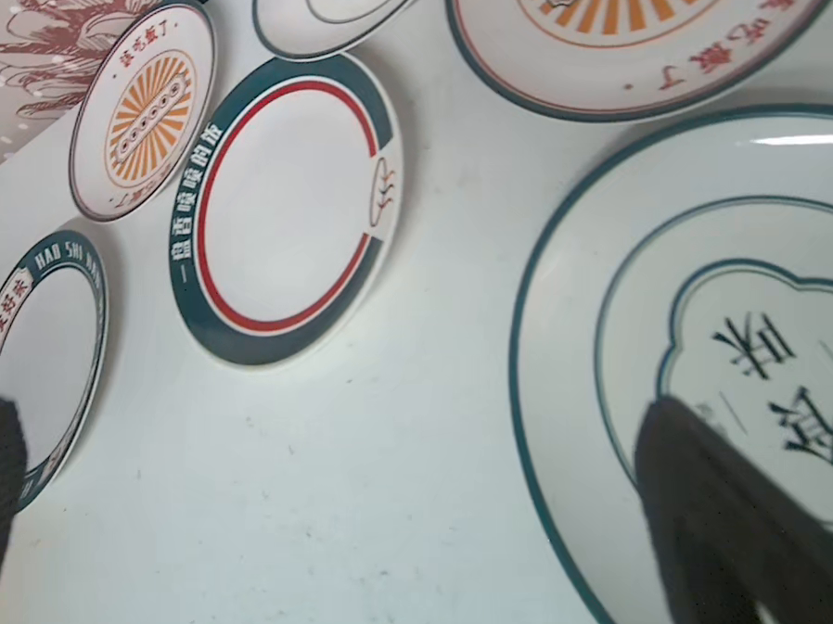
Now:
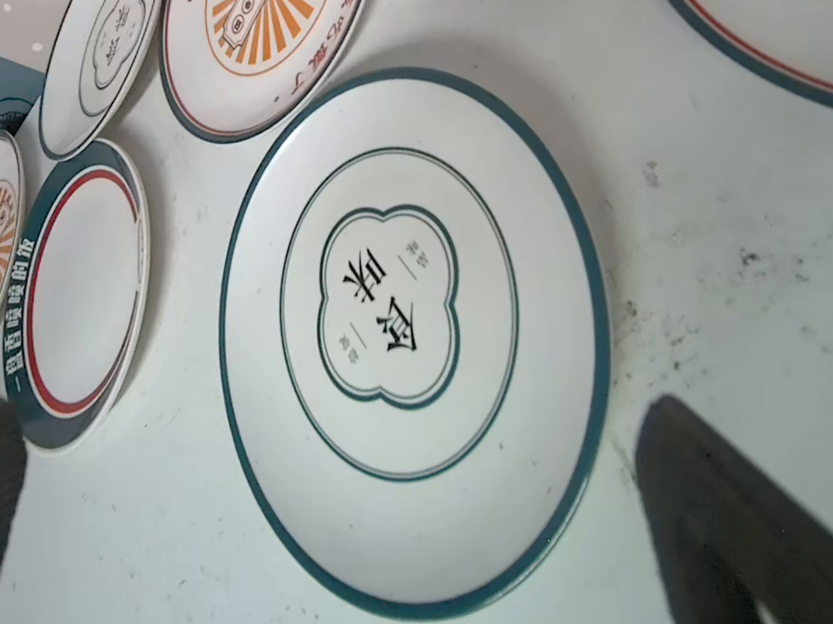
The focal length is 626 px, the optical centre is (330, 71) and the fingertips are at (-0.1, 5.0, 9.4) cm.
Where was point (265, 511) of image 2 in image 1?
[560, 555]
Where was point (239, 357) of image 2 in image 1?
[531, 365]
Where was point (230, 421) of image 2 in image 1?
[517, 435]
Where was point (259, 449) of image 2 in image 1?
[553, 481]
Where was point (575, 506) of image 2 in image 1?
out of view
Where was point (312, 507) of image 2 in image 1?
[624, 577]
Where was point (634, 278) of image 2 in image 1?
out of view
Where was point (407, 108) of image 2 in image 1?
out of view
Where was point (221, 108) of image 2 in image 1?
[530, 71]
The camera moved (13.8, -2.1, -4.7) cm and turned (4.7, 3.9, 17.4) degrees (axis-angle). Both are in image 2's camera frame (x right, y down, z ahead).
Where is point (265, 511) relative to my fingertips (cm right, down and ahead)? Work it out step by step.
Same point in image 1: (560, 555)
Lens distortion: small
Corrected for the turn = (560, 555) rotated by (-4.7, -3.9, -17.4) degrees = (671, 534)
Parallax in x = 671 - 265 = 406 px
Pixels from centre = 671 - 330 = 341 px
Depth = (focal length * move right - pixels from centre * move ahead) / parallax = (626 * 13.8 - 341 * (-4.7)) / 406 = (8638.8 - (-1602.7)) / 406 = 10241.5 / 406 = 25.2 cm
Right of the camera ≈ -2.6 cm
Down from the camera ≈ 16.6 cm
Offset = (right, down, depth) - fingertips = (-2.6, 16.6, 25.2) - (-0.1, 5.0, 9.4) = (-2.5, 11.6, 15.8) cm
If I closed now, would that point be between the fingertips? no
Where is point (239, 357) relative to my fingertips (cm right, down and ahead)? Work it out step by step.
Same point in image 1: (531, 365)
Lens distortion: small
Corrected for the turn = (531, 365) rotated by (-4.7, -3.9, -17.4) degrees = (579, 352)
Parallax in x = 579 - 239 = 340 px
Pixels from centre = 579 - 330 = 249 px
Depth = (focal length * move right - pixels from centre * move ahead) / parallax = (626 * 13.8 - 249 * (-4.7)) / 340 = (8638.8 - (-1170.3)) / 340 = 9809.1 / 340 = 28.9 cm
Right of the camera ≈ -4.2 cm
Down from the camera ≈ 12.4 cm
Offset = (right, down, depth) - fingertips = (-4.2, 12.4, 28.9) - (-0.1, 5.0, 9.4) = (-4.1, 7.4, 19.5) cm
If I closed now, would that point be between the fingertips? no
